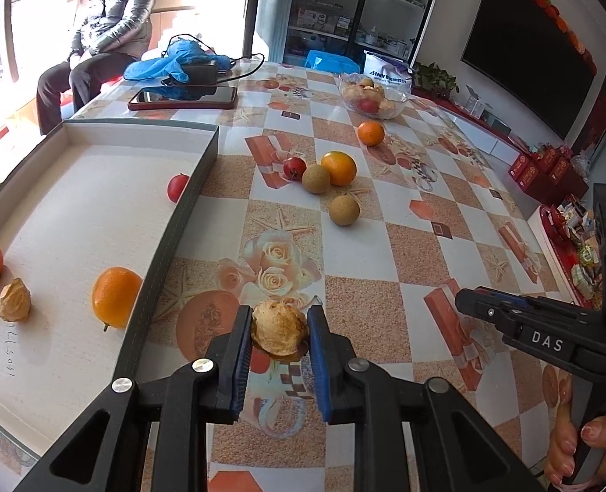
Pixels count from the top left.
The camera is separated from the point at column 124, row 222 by 17.8 cm.
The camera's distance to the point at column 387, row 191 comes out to 27.9 cm.
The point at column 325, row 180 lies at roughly 23.7 cm from the camera.
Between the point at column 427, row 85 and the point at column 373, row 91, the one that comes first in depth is the point at column 373, row 91.
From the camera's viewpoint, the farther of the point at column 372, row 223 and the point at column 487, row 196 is the point at column 487, row 196.
